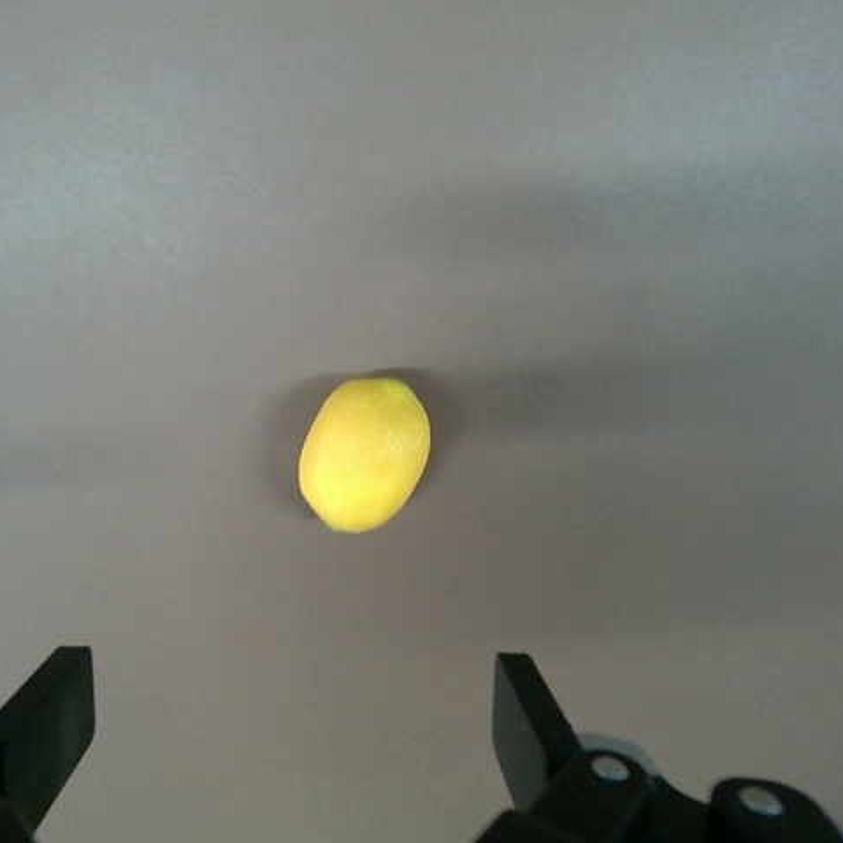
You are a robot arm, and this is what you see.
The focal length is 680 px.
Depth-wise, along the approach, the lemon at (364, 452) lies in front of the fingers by 0.166 m.
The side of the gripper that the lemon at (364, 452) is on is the right.
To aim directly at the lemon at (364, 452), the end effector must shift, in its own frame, up.
